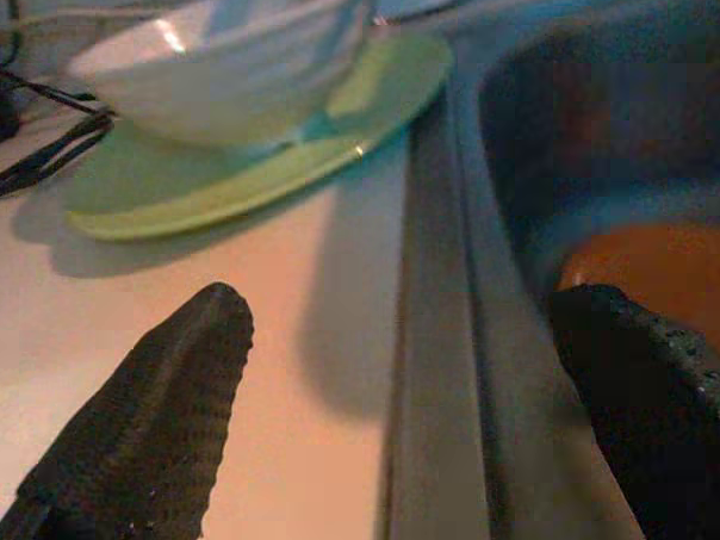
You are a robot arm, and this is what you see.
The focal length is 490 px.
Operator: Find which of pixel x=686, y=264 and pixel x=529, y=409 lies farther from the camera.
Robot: pixel x=686, y=264
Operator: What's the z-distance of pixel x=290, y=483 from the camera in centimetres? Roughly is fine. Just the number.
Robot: 11
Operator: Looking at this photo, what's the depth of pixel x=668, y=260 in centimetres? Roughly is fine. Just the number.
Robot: 33
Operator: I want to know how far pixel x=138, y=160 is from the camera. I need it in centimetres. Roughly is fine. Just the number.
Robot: 27
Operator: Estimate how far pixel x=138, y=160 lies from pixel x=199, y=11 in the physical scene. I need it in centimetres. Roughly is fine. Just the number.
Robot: 11
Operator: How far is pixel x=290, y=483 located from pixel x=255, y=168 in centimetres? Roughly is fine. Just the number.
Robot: 16
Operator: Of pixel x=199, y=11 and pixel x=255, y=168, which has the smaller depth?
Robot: pixel x=255, y=168
